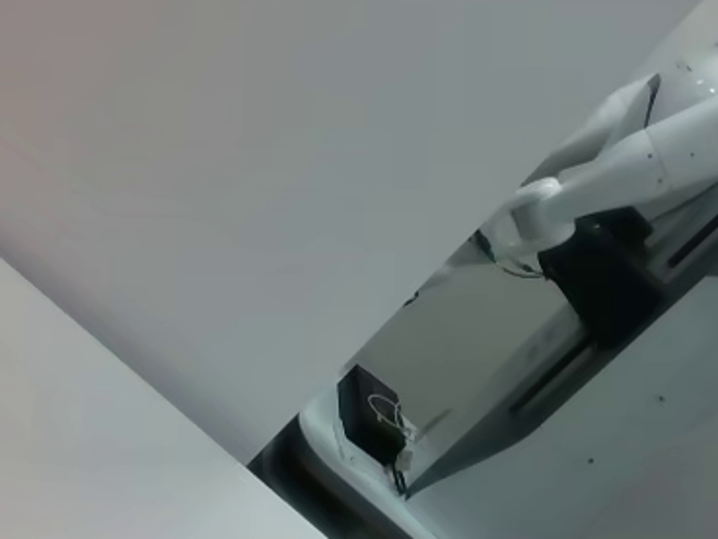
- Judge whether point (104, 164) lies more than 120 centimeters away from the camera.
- no
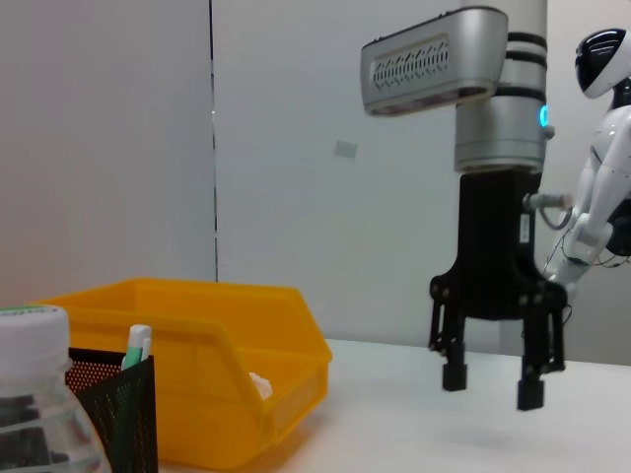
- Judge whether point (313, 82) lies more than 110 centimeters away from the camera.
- no
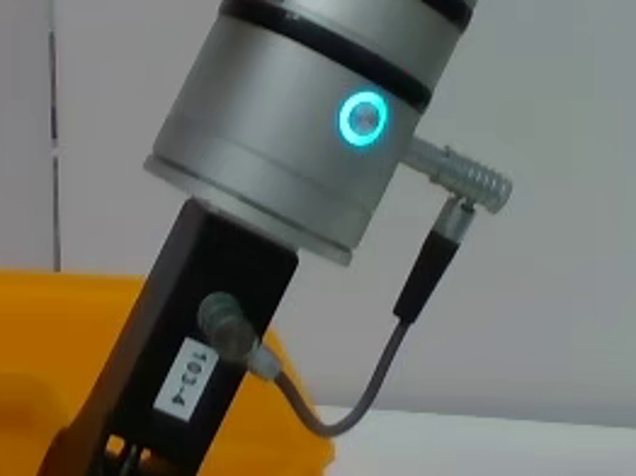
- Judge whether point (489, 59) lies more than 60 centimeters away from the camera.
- yes
